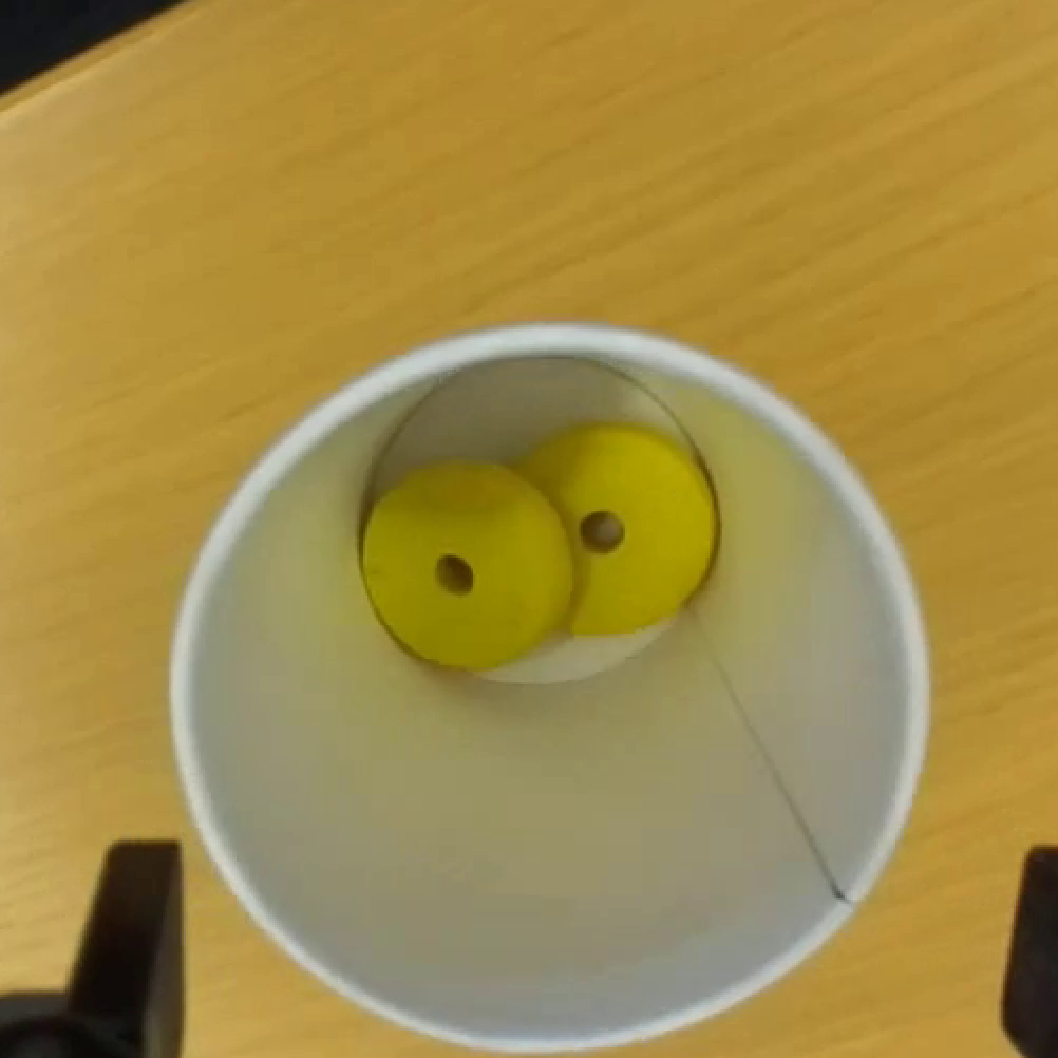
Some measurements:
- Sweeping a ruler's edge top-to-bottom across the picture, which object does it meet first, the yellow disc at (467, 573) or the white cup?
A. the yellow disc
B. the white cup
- A
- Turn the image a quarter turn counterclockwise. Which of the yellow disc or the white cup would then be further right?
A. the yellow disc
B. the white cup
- B
